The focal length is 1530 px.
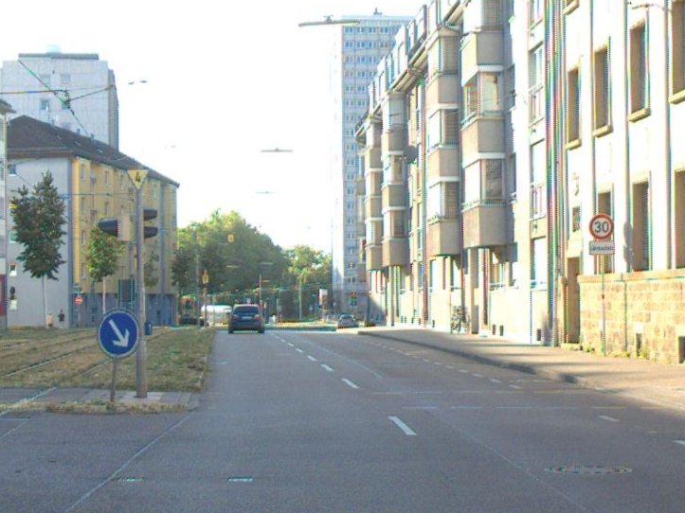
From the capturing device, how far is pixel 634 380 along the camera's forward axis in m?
28.1

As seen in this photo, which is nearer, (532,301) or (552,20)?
(552,20)

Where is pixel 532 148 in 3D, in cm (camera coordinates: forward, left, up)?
(4667, -575, 312)

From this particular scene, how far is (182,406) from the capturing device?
2152cm

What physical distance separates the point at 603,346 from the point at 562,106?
24.8 feet

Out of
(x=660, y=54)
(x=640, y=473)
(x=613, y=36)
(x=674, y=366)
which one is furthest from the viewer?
(x=613, y=36)

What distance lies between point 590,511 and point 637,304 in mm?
24160

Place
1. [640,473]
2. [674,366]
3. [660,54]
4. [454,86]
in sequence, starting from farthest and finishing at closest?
[454,86], [660,54], [674,366], [640,473]

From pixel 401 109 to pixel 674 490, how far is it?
67.9m

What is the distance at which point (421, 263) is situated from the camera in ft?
245

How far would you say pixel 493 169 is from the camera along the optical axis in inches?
2003

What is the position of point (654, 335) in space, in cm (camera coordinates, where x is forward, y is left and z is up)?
(3349, -675, -165)

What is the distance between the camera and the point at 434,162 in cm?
6187

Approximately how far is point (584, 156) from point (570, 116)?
98.2 inches

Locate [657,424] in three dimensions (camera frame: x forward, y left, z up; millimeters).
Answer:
(19248, -3919, -2005)

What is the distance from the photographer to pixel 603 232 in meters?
36.4

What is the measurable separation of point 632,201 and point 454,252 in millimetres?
24787

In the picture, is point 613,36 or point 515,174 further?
point 515,174

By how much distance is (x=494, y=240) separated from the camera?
50.7m

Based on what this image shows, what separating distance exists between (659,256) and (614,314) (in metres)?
3.87

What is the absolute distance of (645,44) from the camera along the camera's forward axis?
34.1m

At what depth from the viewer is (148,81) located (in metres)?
32.6

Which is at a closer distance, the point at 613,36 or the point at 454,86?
the point at 613,36
